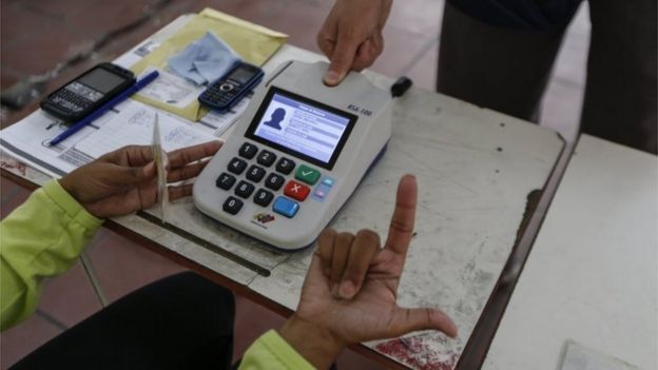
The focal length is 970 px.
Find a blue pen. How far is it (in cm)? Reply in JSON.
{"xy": [105, 108], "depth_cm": 101.6}
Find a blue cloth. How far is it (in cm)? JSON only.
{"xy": [204, 60], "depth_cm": 107.4}
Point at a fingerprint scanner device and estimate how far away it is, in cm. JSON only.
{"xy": [296, 156], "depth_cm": 91.4}
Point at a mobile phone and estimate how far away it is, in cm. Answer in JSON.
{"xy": [88, 92], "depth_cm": 102.1}
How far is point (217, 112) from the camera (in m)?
1.025
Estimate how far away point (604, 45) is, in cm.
111.5
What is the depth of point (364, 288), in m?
0.804
